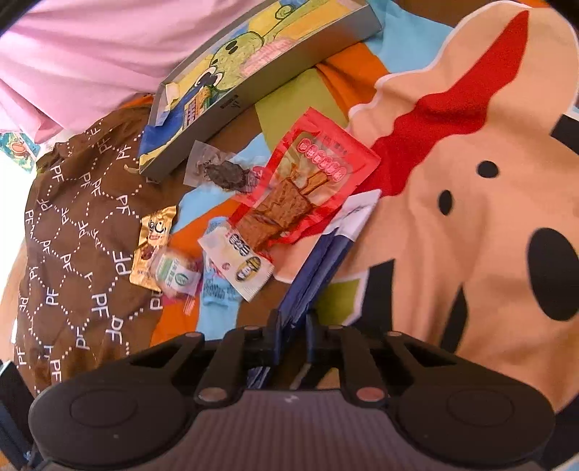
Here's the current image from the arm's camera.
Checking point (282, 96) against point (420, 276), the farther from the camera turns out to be point (282, 96).
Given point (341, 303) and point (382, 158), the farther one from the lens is point (382, 158).
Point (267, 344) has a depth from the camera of 93 mm.
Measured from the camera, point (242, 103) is 257 mm away.
